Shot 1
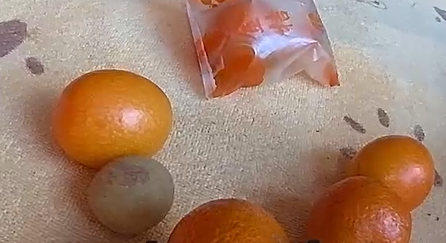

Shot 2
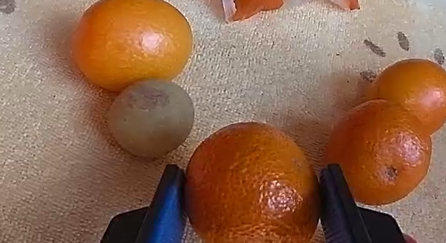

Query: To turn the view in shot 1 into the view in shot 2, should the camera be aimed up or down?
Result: Down.
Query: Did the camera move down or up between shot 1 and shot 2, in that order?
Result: Down.
